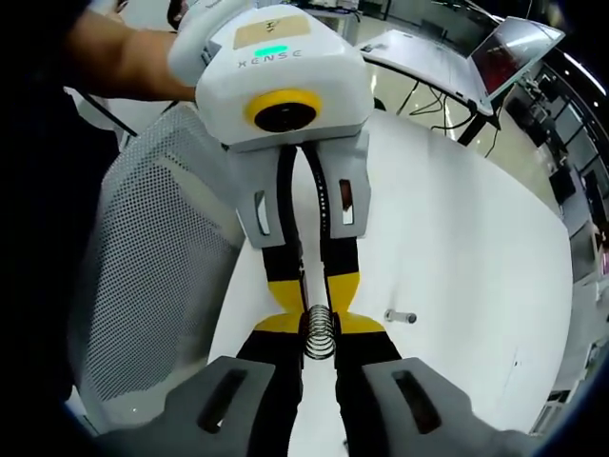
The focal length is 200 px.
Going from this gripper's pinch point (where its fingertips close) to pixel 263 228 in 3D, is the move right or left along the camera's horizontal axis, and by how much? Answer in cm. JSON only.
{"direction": "left", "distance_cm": 3.4}

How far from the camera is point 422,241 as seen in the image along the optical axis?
267 mm

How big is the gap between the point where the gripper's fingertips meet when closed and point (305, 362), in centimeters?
12.6

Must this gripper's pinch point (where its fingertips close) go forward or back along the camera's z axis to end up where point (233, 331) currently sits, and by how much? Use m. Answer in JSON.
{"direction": "forward", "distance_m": 0.086}

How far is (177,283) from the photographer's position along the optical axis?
0.652ft

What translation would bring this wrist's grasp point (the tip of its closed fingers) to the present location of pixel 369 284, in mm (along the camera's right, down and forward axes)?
(68, 12, 116)

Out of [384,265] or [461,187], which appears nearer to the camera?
[384,265]

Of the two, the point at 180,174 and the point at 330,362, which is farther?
the point at 330,362

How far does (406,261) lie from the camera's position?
25.5 cm

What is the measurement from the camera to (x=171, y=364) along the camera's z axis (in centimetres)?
17.1

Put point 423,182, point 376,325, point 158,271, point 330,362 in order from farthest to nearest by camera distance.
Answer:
point 423,182, point 330,362, point 158,271, point 376,325

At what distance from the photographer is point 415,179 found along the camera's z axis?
30.8 cm

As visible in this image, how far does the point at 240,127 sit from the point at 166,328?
0.246 metres

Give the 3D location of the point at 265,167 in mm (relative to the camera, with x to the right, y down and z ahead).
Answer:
(-27, -33, 109)

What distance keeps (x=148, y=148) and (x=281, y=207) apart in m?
0.148

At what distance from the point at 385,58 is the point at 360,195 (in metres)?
0.294

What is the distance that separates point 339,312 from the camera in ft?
0.348

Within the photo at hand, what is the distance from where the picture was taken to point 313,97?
58 mm

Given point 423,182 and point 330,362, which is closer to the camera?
point 330,362

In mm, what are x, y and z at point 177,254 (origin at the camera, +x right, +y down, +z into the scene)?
(-160, 34, 199)

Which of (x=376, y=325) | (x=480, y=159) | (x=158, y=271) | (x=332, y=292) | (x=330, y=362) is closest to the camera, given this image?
(x=376, y=325)

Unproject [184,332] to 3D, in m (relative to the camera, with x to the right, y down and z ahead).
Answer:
(-0.169, 0.142, 0.199)

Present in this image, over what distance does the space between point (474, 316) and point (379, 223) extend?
23.1 cm

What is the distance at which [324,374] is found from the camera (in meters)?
0.196

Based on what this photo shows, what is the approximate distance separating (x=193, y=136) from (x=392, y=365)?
0.235m

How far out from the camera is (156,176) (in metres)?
0.154

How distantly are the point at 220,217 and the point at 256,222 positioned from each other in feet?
0.552
